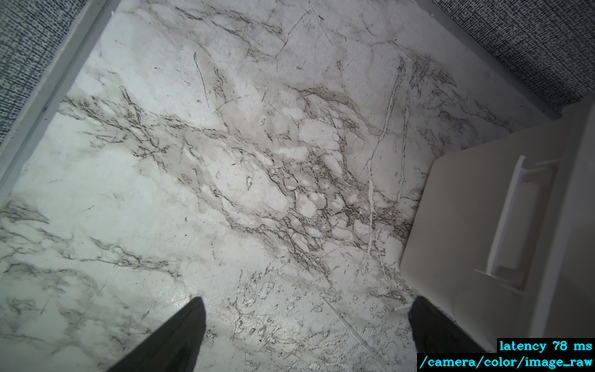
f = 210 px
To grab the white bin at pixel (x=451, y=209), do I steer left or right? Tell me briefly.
Right, no doubt.
